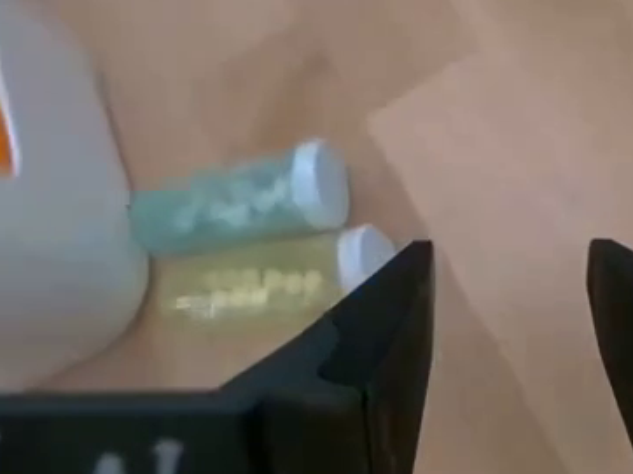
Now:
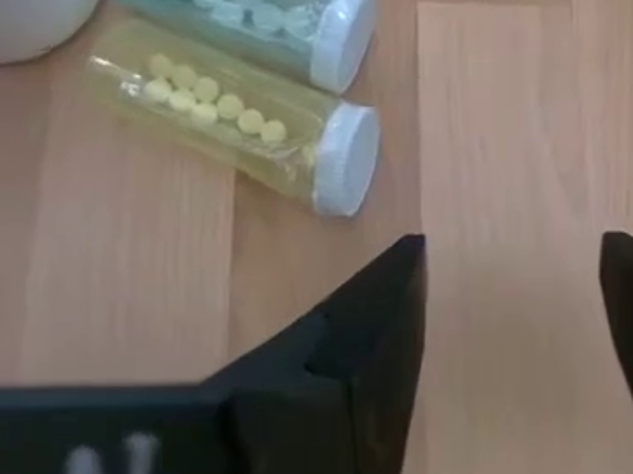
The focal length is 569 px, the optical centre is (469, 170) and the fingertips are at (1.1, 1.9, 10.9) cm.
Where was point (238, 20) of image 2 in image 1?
[246, 215]
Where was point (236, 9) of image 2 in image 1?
[241, 209]
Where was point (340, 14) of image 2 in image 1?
[304, 170]
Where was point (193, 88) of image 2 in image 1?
[241, 283]
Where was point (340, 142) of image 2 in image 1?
[352, 264]
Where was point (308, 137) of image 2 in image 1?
[332, 273]
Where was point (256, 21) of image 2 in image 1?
[258, 209]
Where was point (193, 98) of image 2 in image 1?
[245, 291]
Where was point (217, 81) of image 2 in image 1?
[255, 268]
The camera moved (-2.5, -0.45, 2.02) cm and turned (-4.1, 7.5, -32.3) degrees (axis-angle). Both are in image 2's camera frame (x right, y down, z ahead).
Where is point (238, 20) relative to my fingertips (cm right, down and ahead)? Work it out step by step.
In image 1: (246, 215)
Lens distortion: small
Without the rotation = (246, 215) rotated by (4.1, -7.5, 32.3) degrees = (180, 22)
Parallax in x = 180 - 238 = -58 px
Pixels from centre = 180 - 469 = -289 px
Depth = (focal length * move right - pixels from centre * move ahead) / parallax = (569 * (-2.5) - (-289) * 2.02) / (-58) = (-1422.5 - (-583.78)) / (-58) = -838.72 / (-58) = 14.5 cm
Right of the camera = (x - centre x) * depth / focal length = (238 - 469) * 14.5 / 569 = -5.9 cm
Down from the camera = (y - centre y) * depth / focal length = (20 - 170) * 14.5 / 569 = -3.8 cm
From the fingertips = (right, down, depth) - fingertips = (-5.9, -3.8, 14.5) - (1.1, 1.9, 10.9) = (-7.0, -5.7, 3.6) cm
Would the fingertips close on that exact spot? no
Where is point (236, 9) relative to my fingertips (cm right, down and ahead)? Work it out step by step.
In image 1: (241, 209)
Lens distortion: small
Without the rotation = (241, 209) rotated by (4.1, -7.5, 32.3) degrees = (179, 13)
Parallax in x = 179 - 236 = -57 px
Pixels from centre = 179 - 469 = -290 px
Depth = (focal length * move right - pixels from centre * move ahead) / parallax = (569 * (-2.5) - (-290) * 2.02) / (-57) = (-1422.5 - (-585.8)) / (-57) = -836.7 / (-57) = 14.7 cm
Right of the camera = (x - centre x) * depth / focal length = (236 - 469) * 14.7 / 569 = -6.0 cm
Down from the camera = (y - centre y) * depth / focal length = (9 - 170) * 14.7 / 569 = -4.2 cm
From the fingertips = (right, down, depth) - fingertips = (-6.0, -4.2, 14.7) - (1.1, 1.9, 10.9) = (-7.1, -6.1, 3.8) cm
Would the fingertips close on that exact spot? no
